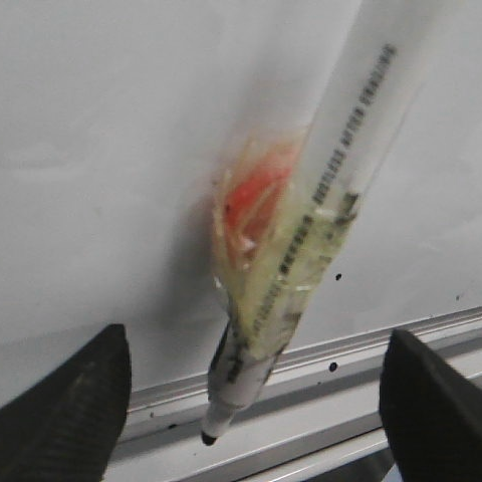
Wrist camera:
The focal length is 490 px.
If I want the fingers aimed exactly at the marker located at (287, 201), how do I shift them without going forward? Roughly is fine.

right 1 cm, then up 4 cm

